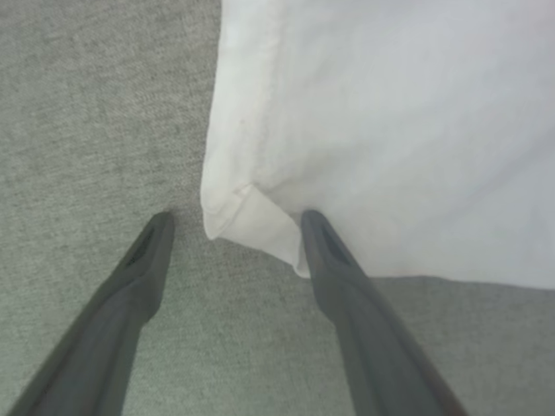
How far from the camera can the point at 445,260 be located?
108 millimetres

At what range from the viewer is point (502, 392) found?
0.117 meters

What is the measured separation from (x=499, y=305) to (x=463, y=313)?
0.038 feet

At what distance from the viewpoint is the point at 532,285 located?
0.354 ft

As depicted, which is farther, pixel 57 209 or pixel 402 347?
pixel 57 209

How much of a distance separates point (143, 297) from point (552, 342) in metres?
0.131

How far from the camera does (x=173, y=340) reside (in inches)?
4.55

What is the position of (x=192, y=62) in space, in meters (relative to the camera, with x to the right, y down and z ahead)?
(-0.026, -0.045, 0.097)

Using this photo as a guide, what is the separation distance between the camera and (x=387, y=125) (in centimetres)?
9.9

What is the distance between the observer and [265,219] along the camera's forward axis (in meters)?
0.105

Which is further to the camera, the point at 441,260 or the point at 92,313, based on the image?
the point at 441,260

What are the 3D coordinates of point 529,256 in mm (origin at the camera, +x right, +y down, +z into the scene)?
(79, 15, 106)

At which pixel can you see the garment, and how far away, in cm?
(425, 135), 10.0 cm

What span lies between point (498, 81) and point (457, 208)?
39 millimetres

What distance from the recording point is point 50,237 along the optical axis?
0.108 metres

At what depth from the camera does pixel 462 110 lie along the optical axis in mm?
98

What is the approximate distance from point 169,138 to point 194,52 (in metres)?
0.028

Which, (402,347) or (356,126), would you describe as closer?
(402,347)
